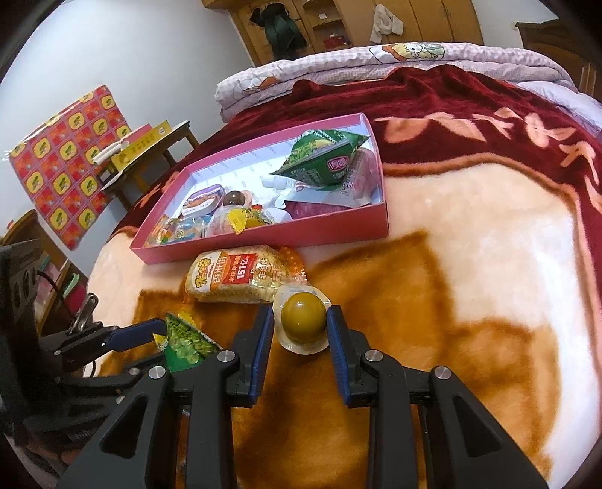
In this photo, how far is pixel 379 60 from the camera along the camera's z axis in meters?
0.672

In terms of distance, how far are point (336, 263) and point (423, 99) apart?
403 millimetres

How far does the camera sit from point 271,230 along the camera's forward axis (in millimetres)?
158

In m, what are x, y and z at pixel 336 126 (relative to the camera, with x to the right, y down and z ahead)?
(0.042, -0.154, 0.251)

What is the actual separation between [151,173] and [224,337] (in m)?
1.724

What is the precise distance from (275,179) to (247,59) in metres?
3.563

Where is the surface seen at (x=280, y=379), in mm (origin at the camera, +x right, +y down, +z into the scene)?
(-13, 73, 120)

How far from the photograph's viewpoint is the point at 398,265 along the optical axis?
0.140m

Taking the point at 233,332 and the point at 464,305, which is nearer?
the point at 464,305

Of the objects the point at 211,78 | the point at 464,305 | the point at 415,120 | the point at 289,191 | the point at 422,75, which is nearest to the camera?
the point at 464,305

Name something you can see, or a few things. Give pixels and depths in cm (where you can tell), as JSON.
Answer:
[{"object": "green pea packet", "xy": [186, 340], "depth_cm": 11.8}, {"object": "patterned red box", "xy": [64, 150]}, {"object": "round olive-brown jelly cup", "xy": [302, 318], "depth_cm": 11.8}, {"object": "orange rice-cracker pack", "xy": [241, 278], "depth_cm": 15.1}, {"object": "small wooden table", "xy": [150, 150], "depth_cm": 99.6}, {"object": "pink box", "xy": [326, 226], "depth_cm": 15.1}]

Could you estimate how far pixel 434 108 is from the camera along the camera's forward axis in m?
0.292

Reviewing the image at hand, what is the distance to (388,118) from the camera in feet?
1.006

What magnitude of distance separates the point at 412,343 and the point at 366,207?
0.274 feet

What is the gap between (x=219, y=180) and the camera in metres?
0.307

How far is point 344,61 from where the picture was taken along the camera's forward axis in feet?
2.334

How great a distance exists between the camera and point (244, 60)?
2328mm

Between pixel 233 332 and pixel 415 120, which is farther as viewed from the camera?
pixel 415 120
